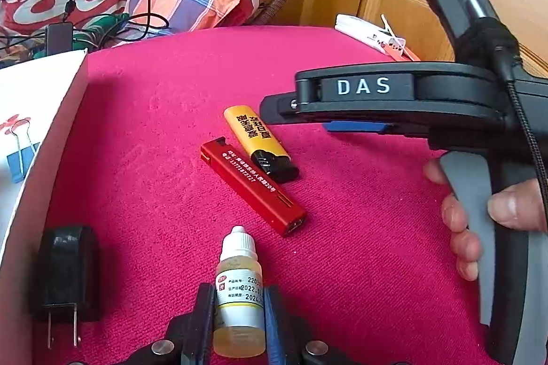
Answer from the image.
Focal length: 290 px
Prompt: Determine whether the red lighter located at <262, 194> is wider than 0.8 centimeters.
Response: Yes.

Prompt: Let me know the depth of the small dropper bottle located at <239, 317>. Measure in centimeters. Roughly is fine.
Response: I'd estimate 10 centimeters.

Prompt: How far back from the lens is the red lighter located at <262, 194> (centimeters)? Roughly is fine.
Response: 15 centimeters, roughly.

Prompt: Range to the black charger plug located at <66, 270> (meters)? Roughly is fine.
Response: It's about 0.11 meters away.

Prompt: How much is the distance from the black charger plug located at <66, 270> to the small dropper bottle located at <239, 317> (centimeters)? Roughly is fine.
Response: Somewhere around 7 centimeters.

